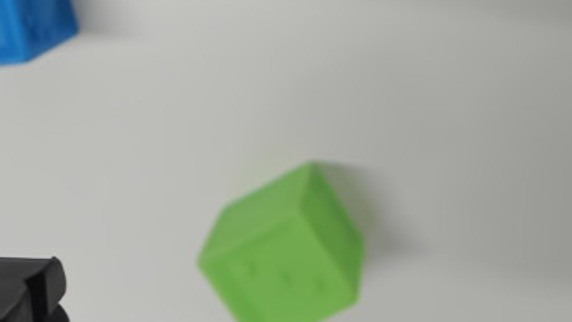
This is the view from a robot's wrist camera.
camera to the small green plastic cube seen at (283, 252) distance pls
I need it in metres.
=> Around 0.328 metres
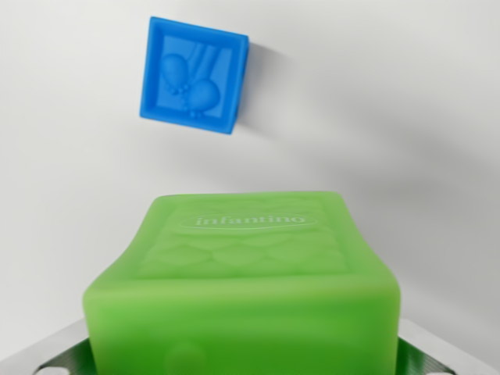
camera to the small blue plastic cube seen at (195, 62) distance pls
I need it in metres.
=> Around 0.219 metres
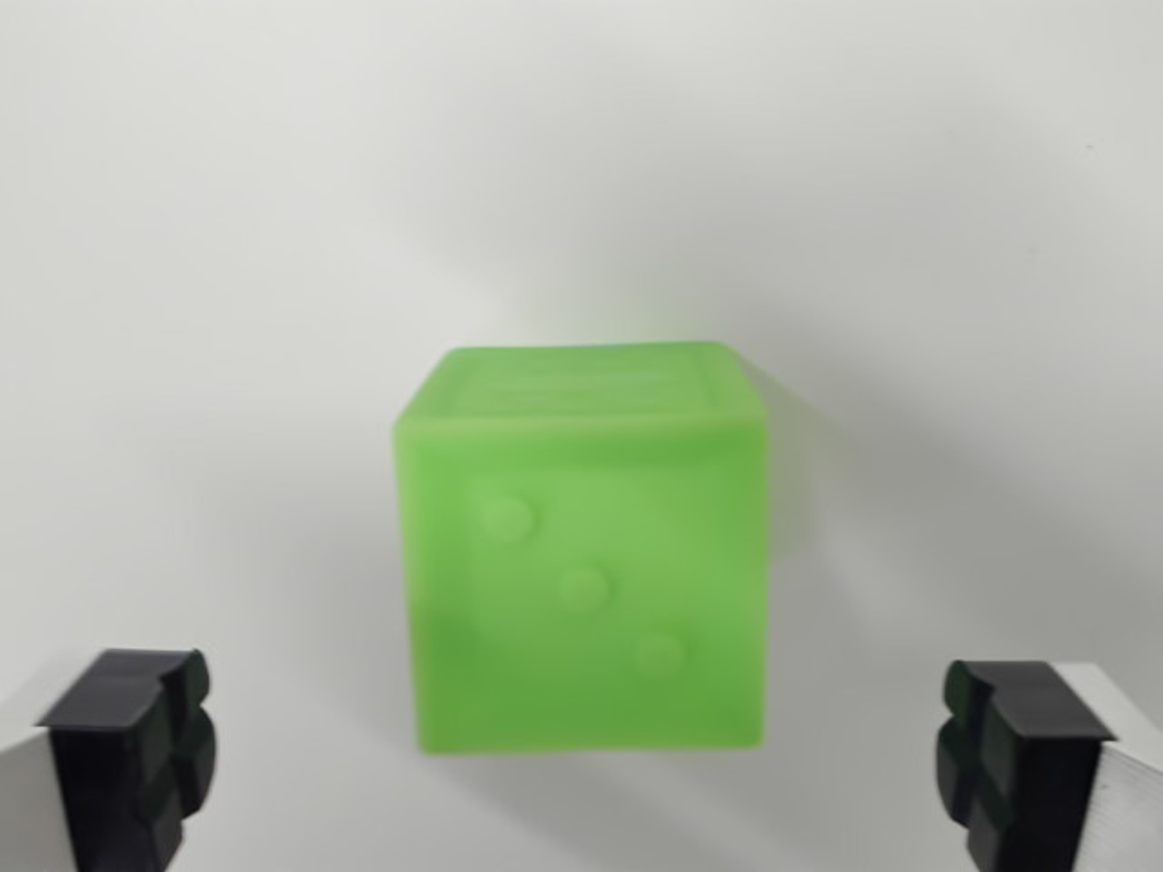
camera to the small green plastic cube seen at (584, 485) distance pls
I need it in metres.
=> Around 0.127 metres
